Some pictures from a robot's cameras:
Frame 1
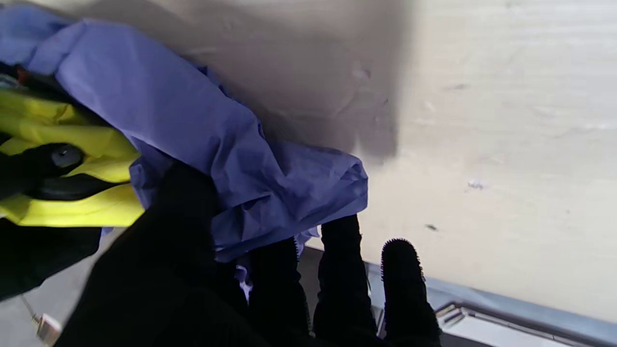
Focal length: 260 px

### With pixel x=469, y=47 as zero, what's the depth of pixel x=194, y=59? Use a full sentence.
The additional distance from the camera to pixel x=194, y=59, beyond pixel x=469, y=47, is 2.1 inches.

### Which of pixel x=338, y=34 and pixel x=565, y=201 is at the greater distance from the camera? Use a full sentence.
As for pixel x=338, y=34 and pixel x=565, y=201, the farther away is pixel x=565, y=201.

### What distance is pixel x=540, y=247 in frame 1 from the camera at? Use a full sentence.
The camera is separated from pixel x=540, y=247 in frame 1 by 8.3 inches.

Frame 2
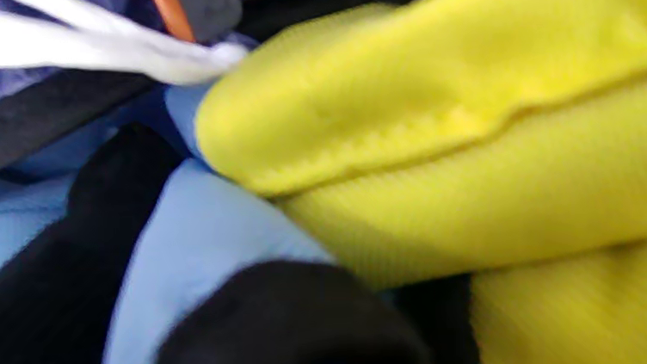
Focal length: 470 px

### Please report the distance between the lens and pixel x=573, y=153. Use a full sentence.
The z-distance from the camera to pixel x=573, y=153 is 2.6 inches.

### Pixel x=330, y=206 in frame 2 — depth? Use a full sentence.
Along the camera's viewing axis, pixel x=330, y=206 in frame 2 is 3.1 inches out.

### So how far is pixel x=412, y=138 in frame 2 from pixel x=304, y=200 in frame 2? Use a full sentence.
Pixel x=304, y=200 in frame 2 lies at a distance from pixel x=412, y=138 in frame 2 of about 0.8 inches.

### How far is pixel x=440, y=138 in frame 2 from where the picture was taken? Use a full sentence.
Looking through the camera, pixel x=440, y=138 in frame 2 is about 2.8 inches away.

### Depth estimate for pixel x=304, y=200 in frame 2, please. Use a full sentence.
As far as I can tell, pixel x=304, y=200 in frame 2 is 3.2 inches from the camera.

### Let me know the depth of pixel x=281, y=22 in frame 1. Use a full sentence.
Relative to the camera, pixel x=281, y=22 in frame 1 sits at a depth of 4.1 inches.

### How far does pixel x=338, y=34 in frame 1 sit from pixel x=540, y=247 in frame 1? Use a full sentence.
Pixel x=540, y=247 in frame 1 and pixel x=338, y=34 in frame 1 sit about 9.4 inches from each other.

